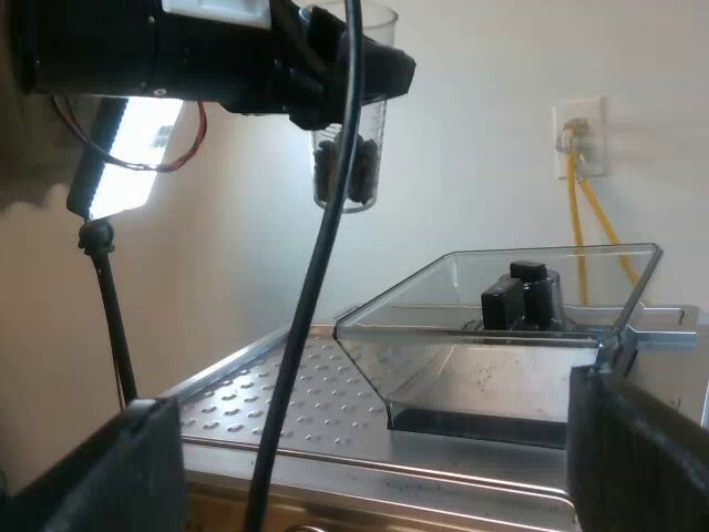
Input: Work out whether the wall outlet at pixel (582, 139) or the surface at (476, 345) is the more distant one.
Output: The wall outlet at pixel (582, 139)
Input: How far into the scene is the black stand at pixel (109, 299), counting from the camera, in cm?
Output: Approximately 122.7 cm
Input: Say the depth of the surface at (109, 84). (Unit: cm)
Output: Approximately 29.4 cm
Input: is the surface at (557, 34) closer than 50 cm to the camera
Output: Nope
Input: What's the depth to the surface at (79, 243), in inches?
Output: Approximately 45.7 in
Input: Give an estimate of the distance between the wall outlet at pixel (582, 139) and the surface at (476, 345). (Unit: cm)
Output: Approximately 87.0 cm
